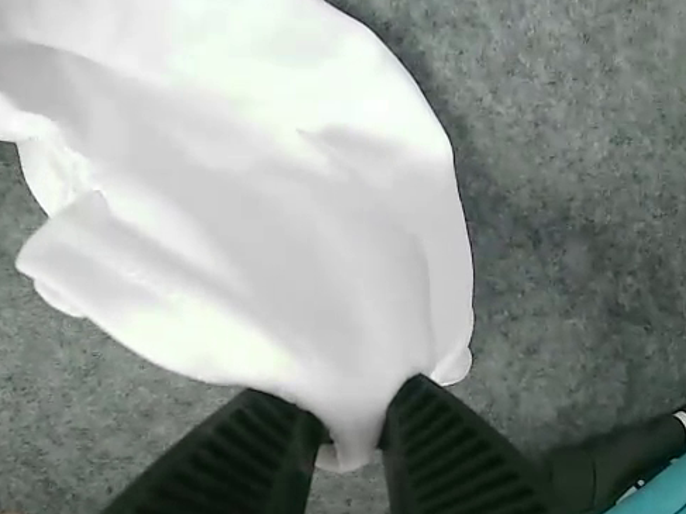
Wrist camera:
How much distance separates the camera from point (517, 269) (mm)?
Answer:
261mm
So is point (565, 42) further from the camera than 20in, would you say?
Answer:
no
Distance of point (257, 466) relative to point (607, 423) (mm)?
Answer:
230mm
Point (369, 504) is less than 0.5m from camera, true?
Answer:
yes
